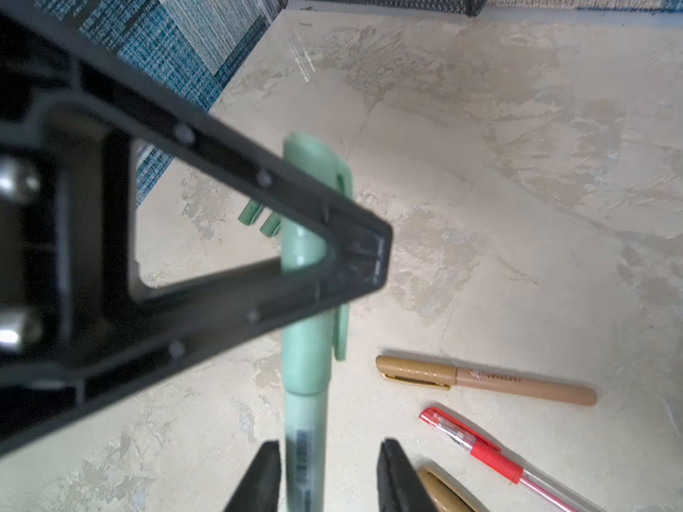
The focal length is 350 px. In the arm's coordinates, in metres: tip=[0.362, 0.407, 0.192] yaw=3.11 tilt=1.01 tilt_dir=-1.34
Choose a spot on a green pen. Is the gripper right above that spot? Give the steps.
Green pen: at (305, 474)
Where the gripper would land: (325, 464)
Offset right in the picture ≈ -0.005 m
Offset up in the picture ≈ -0.002 m
Picture right, in the arm's axes = (cos(yaw), sin(yaw)) = (cos(3.11), sin(3.11)) = (-1.000, 0.032)
Picture up, in the arm's axes = (-sin(yaw), cos(yaw)) = (-0.032, -1.000)
Move = offset right * picture right + offset up * picture up = -0.005 * (-1.000, 0.032) + (-0.002) * (-0.032, -1.000) = (0.005, 0.002) m
New position = tip + move = (0.362, 0.407) + (0.005, 0.002) = (0.367, 0.409) m
Distance to move = sqrt(0.005^2 + 0.002^2) = 0.005 m
Lined up (within 0.02 m)? 0.005 < 0.02, so yes
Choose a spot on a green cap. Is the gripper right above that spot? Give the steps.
Green cap: at (307, 337)
Where the gripper would land: (325, 464)
Offset right in the picture ≈ 0.006 m (measured in the arm's xy plane; from this camera angle, the point appears left of the landing spot)
Offset up in the picture ≈ 0.025 m
Picture right, in the arm's axes = (cos(yaw), sin(yaw)) = (cos(3.11), sin(3.11)) = (-1.000, 0.032)
Picture up, in the arm's axes = (-sin(yaw), cos(yaw)) = (-0.032, -1.000)
Move = offset right * picture right + offset up * picture up = 0.006 * (-1.000, 0.032) + 0.025 * (-0.032, -1.000) = (-0.007, -0.025) m
New position = tip + move = (0.362, 0.407) + (-0.007, -0.025) = (0.355, 0.382) m
Distance to move = sqrt((-0.007)^2 + (-0.025)^2) = 0.026 m
Lined up (within 0.02 m)? 0.026 >= 0.02, so no
